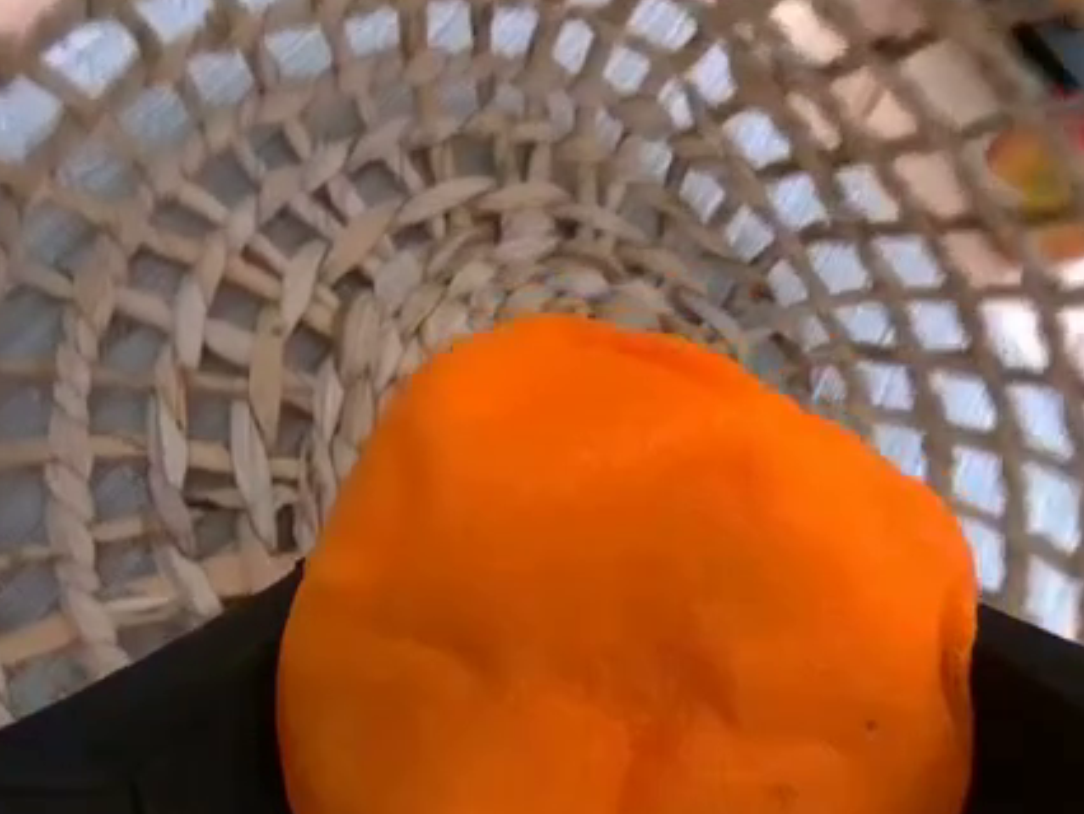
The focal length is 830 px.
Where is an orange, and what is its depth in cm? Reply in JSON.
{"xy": [632, 624], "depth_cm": 7.3}
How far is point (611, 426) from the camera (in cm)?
7.7
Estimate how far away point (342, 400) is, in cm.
19.0
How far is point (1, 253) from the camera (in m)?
0.164
